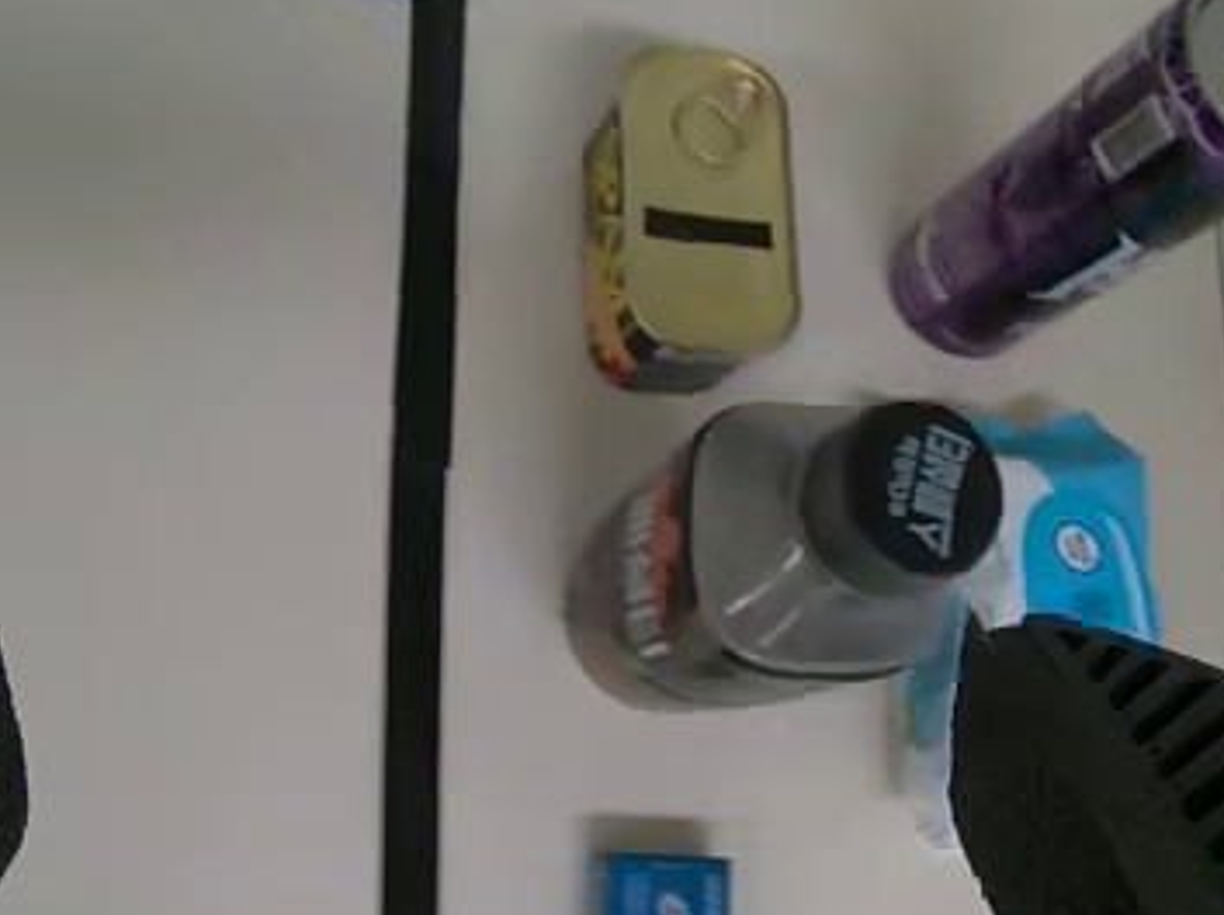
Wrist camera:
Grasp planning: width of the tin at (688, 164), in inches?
2.5 inches

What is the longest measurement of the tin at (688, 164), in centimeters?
10.9 centimeters

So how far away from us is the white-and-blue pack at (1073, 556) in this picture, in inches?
16.8 inches

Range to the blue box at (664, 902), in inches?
15.7 inches

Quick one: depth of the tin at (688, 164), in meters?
0.428 meters

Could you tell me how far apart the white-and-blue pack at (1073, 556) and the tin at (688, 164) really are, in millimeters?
173 millimeters

